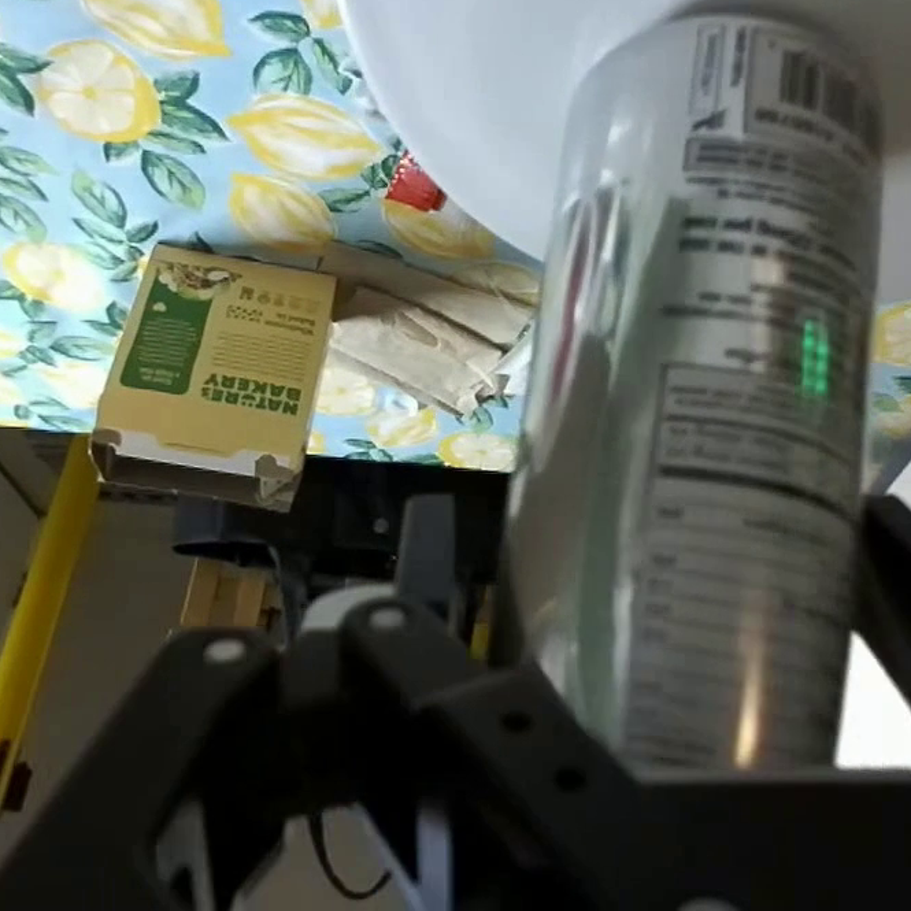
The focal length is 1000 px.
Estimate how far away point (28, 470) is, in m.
2.779
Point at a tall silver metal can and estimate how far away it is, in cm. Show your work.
Position in the image: (704, 334)
Endpoints: (529, 378), (866, 406)
Span in pixels = sqrt((866 - 529)^2 + (406 - 378)^2) = 338 px
Real span: about 5.0 cm
Depth = focal length * real span / span in pixels = 1000 * 5.0 / 338 = 14.8 cm
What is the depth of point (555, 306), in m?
0.158
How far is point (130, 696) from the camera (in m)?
0.106
